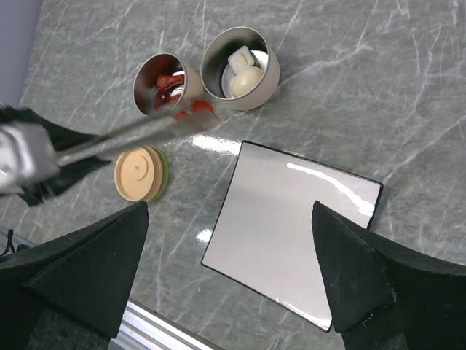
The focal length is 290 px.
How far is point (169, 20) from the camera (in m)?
0.579
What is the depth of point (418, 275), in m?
0.060
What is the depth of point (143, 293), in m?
0.545
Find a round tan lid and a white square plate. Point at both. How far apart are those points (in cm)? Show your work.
Round tan lid: at (140, 173), depth ≈ 53.6 cm
White square plate: at (290, 231), depth ≈ 42.4 cm
Difference across the image ≈ 27.5 cm
Depth difference = 53.6 − 42.4 = 11.2 cm
Distance = √(difference across the image² + depth difference²) = √(27.5² + 11.2²) = 29.7 cm
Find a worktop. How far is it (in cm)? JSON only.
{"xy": [378, 87], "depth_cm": 40.3}
